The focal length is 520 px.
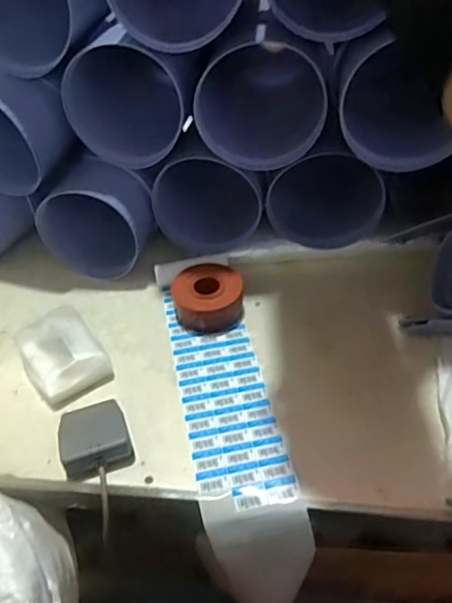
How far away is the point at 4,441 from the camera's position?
2.101 ft

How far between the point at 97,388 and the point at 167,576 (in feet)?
1.464

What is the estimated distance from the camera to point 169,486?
22.59 inches

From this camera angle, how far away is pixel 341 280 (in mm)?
804

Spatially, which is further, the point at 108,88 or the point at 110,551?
the point at 110,551

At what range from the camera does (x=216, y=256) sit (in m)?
0.821

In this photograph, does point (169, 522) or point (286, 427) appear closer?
point (286, 427)

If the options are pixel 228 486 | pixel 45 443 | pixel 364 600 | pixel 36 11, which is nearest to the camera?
pixel 228 486

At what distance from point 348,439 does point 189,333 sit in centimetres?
26.2

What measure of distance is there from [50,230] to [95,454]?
1.265 feet

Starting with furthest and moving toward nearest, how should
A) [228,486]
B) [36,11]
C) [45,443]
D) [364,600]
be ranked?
[364,600]
[36,11]
[45,443]
[228,486]

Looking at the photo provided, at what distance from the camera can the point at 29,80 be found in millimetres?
719

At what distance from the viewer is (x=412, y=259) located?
0.755 metres

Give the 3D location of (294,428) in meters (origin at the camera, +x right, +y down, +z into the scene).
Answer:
(0.083, 0.155, 0.633)

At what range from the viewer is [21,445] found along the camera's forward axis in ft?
2.079

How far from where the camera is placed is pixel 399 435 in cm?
60.5

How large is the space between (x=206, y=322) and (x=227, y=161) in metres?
0.222

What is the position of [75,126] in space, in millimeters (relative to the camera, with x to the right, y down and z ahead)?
(-210, -243, 733)

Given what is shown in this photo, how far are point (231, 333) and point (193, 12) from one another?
488 millimetres

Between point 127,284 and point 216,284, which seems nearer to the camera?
point 216,284

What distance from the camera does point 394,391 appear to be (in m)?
0.647

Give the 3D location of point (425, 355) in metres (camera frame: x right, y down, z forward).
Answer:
(0.257, 0.070, 0.685)

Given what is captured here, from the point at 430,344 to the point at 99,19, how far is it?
59.7 centimetres
